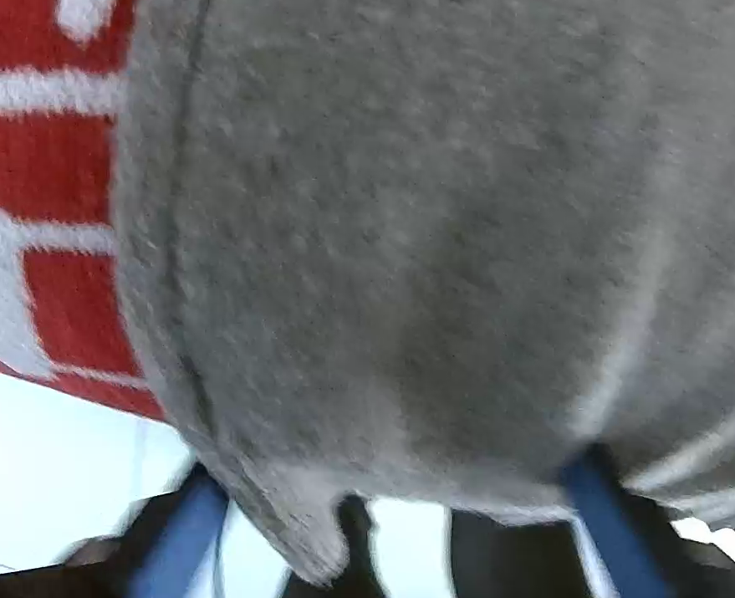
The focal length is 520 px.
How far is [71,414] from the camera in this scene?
0.609 metres

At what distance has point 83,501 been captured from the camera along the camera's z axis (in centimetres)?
64.0

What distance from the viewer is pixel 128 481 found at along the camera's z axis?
0.655 m

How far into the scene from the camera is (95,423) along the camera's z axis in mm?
622
